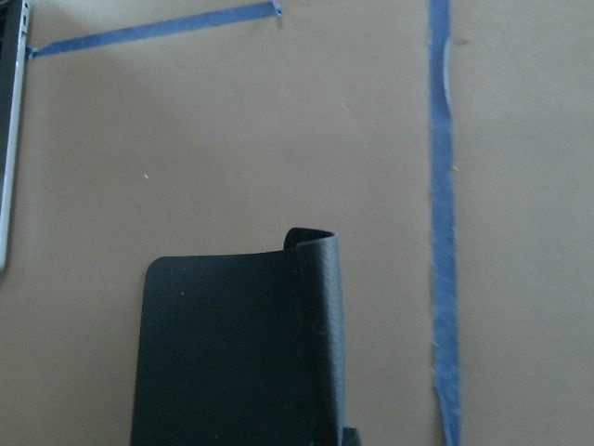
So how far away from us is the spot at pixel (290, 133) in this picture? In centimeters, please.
22.3 cm from the camera.
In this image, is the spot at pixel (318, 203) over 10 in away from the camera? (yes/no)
No
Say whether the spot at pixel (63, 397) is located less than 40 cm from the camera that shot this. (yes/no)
Yes
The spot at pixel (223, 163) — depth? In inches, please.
I'd estimate 9.0 in.
